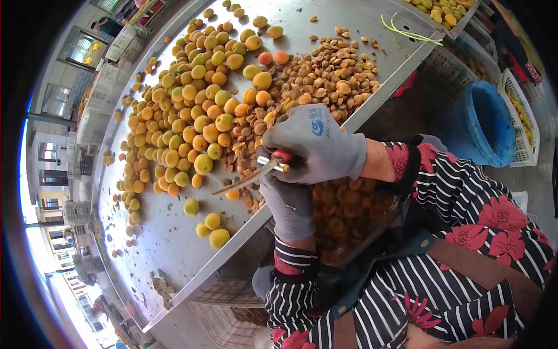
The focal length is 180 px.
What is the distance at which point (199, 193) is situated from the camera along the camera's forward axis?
436 mm

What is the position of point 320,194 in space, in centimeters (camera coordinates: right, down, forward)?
(7.3, 4.7, 52.0)

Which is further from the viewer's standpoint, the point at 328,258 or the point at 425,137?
the point at 328,258

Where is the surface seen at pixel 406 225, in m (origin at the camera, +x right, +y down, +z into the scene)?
(0.260, 0.111, 0.348)

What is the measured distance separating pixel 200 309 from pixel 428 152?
1.106m

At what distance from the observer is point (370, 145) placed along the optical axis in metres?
0.227

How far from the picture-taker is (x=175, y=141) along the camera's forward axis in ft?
1.368

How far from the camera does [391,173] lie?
221 mm

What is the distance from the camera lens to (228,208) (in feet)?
1.345

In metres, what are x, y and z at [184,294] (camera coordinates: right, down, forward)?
(-0.347, 0.366, 0.394)

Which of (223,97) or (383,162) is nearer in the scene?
(383,162)

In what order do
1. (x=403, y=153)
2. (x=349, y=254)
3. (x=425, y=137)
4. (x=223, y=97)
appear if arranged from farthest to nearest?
1. (x=349, y=254)
2. (x=223, y=97)
3. (x=425, y=137)
4. (x=403, y=153)

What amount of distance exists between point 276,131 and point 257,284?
31.9 centimetres

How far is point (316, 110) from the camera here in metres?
0.198

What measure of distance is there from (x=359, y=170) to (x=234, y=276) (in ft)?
3.099

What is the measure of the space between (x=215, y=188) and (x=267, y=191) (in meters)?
0.255

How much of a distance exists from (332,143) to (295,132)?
0.044 m

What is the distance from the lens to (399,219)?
0.443 meters

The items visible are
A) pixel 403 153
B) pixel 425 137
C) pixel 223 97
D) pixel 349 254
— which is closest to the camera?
pixel 403 153

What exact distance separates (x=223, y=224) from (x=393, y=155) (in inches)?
15.60

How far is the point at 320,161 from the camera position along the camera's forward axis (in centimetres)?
19.9

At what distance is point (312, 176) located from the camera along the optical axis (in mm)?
211
